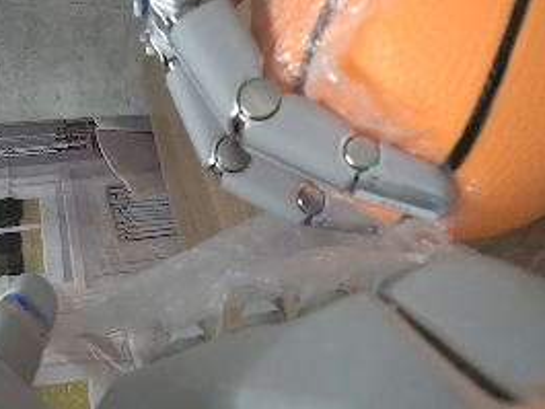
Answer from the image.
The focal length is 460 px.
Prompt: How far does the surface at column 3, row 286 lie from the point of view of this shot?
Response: The camera is separated from the surface at column 3, row 286 by 600 mm.

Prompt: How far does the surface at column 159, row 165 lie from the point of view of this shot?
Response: The camera is separated from the surface at column 159, row 165 by 878 mm.

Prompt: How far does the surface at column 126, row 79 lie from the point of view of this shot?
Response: The camera is separated from the surface at column 126, row 79 by 1003 mm.

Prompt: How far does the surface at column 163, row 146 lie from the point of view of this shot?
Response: The camera is separated from the surface at column 163, row 146 by 816 mm.

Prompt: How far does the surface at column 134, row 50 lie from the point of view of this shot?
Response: The camera is separated from the surface at column 134, row 50 by 974 mm.

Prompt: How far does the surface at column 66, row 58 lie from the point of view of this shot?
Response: The camera is separated from the surface at column 66, row 58 by 922 mm.

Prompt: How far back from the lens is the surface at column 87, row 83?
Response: The camera sees the surface at column 87, row 83 at a depth of 972 mm.

